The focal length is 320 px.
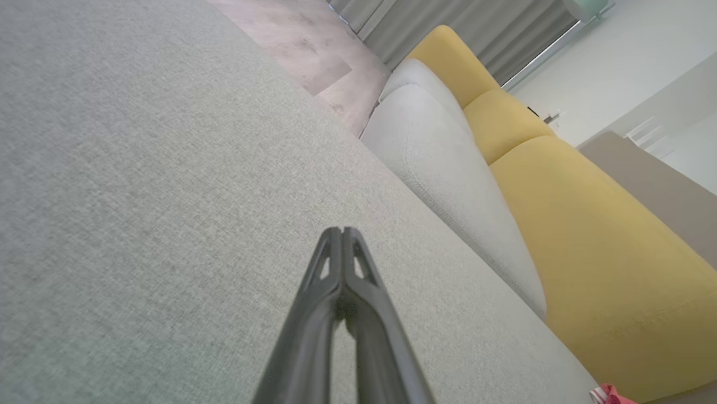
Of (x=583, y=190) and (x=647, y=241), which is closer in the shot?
(x=647, y=241)

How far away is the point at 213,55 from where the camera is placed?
288 mm

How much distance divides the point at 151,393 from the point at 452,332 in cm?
23.3

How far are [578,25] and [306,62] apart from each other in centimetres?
284.8

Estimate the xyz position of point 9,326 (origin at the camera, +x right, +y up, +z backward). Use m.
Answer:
(-0.119, -0.042, -0.096)

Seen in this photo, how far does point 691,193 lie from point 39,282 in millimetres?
1640

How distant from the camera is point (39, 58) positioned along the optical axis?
0.159 meters

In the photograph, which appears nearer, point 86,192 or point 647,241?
point 86,192

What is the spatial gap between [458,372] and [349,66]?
227.8 cm

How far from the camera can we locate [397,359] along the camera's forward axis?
6.1cm

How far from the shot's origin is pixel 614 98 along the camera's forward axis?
1.842m

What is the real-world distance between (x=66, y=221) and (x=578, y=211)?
121.2 centimetres

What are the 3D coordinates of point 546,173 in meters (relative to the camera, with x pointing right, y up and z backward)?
(0.734, 0.111, -1.292)

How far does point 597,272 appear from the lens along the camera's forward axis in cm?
82.6

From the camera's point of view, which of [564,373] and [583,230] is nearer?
[564,373]

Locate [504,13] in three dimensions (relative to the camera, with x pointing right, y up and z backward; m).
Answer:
(1.390, 1.796, -3.128)

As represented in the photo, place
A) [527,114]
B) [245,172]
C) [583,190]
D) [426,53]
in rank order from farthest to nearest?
[426,53] > [527,114] > [583,190] > [245,172]

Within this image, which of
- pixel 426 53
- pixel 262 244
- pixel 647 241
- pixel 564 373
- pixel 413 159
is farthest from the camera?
pixel 426 53

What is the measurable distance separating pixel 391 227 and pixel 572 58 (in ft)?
10.186

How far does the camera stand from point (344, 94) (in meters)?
1.778

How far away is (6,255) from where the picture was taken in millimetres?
105

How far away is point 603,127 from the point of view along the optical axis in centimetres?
173.3

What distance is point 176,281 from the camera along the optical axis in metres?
0.143
